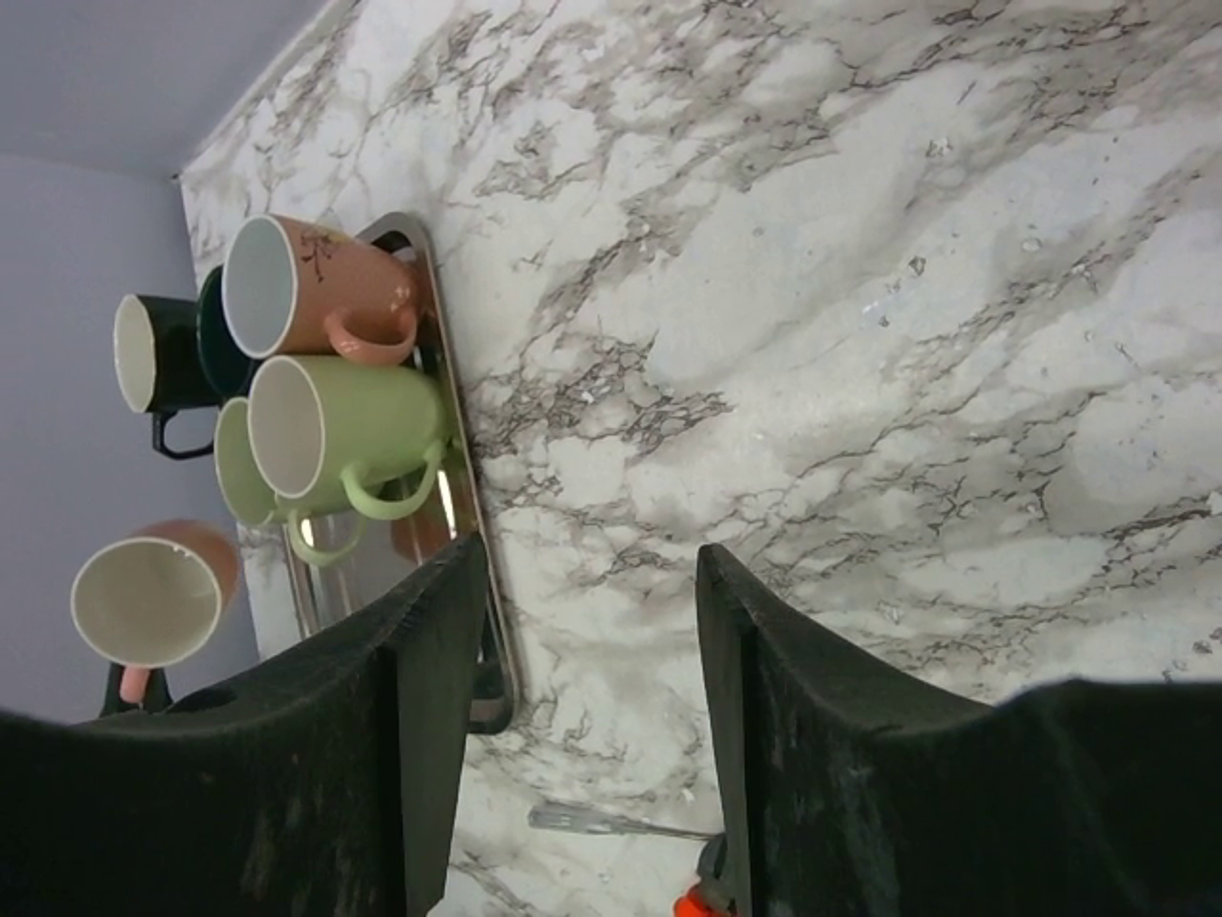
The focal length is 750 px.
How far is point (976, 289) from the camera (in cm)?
28.8
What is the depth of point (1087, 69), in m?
0.259
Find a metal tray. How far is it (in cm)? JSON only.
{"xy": [392, 549], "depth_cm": 54.8}
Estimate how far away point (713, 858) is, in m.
0.381
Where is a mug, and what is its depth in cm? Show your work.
Location: (149, 597)
Opposite edges: (130, 537), (188, 653)
Apparent span = sqrt((188 - 130)^2 + (653 - 537)^2) = 130 px
True span ≈ 8.1 cm
Distance from the camera = focal length * true span / apparent span = 750 * 8.1 / 130 = 46.7 cm
